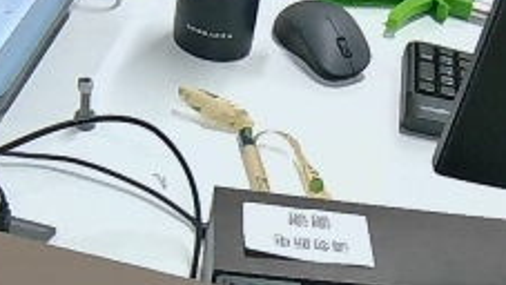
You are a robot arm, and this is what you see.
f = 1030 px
Question: More than 4 cm wide: is that true of the mouse?
Answer: yes

